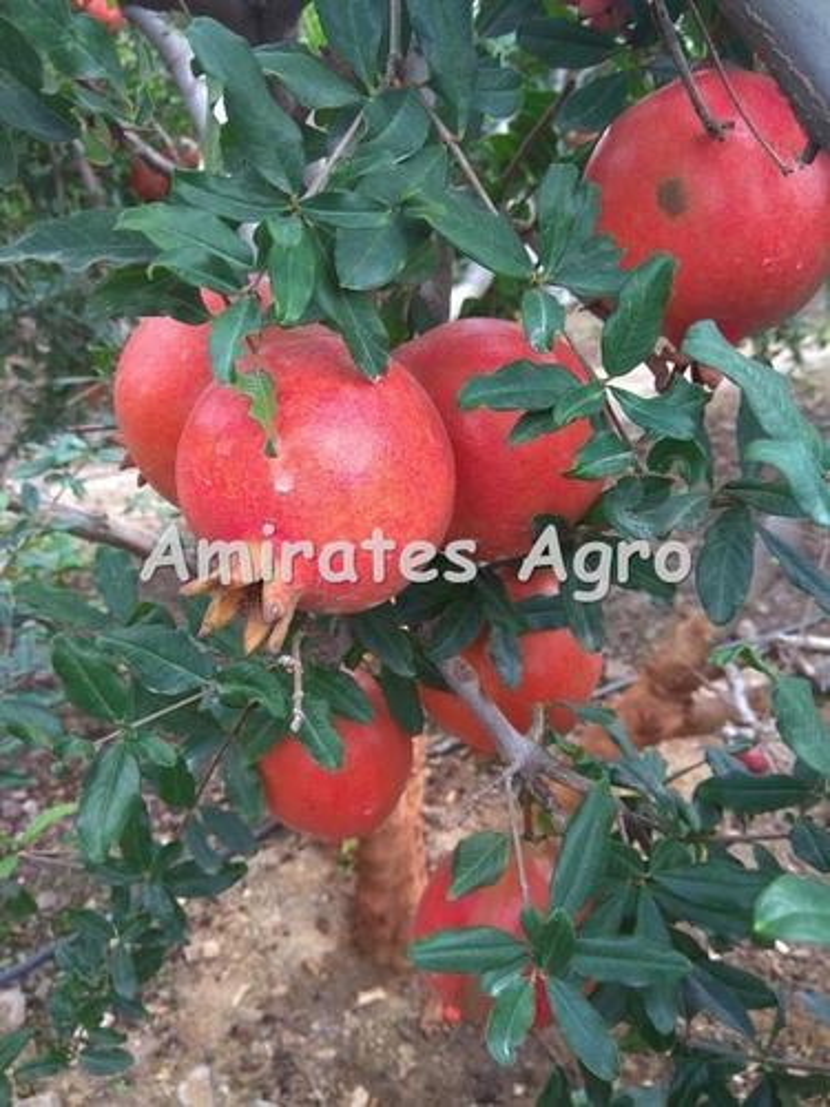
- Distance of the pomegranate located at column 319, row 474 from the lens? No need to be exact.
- Roughly 20in
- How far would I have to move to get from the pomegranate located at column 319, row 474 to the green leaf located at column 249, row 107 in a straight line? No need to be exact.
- Roughly 4in
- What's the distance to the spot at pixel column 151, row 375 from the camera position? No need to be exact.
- Roughly 24in
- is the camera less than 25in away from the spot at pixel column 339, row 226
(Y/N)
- Y
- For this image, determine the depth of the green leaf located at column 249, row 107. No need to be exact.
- Roughly 20in
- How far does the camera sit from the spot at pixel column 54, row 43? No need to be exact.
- Roughly 21in
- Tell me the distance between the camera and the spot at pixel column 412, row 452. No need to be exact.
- Roughly 21in
